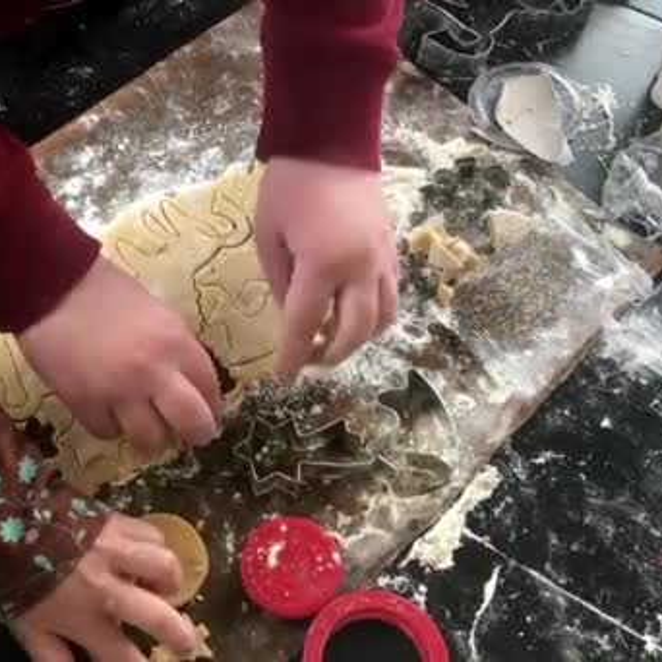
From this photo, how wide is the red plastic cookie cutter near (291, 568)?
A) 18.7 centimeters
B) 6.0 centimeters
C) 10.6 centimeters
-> B) 6.0 centimeters
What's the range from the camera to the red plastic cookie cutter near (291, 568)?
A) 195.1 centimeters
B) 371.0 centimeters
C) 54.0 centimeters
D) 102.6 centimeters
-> D) 102.6 centimeters
